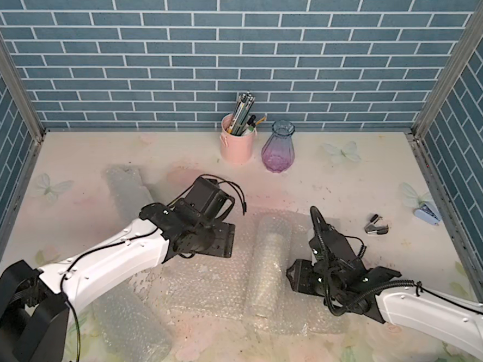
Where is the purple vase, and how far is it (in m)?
(279, 149), 1.073 m
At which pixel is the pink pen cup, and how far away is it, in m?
(236, 148), 1.123 m
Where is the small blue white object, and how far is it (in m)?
(427, 212), 1.031 m
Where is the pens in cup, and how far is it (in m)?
(243, 122), 1.101 m
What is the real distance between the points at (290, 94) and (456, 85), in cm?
45.1
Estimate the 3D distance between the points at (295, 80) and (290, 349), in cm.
69.5
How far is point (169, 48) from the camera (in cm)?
105.2
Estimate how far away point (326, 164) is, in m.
1.16
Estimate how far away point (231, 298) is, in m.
0.90
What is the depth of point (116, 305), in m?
0.81
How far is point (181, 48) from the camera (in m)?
1.05
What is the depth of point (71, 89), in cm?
115.2
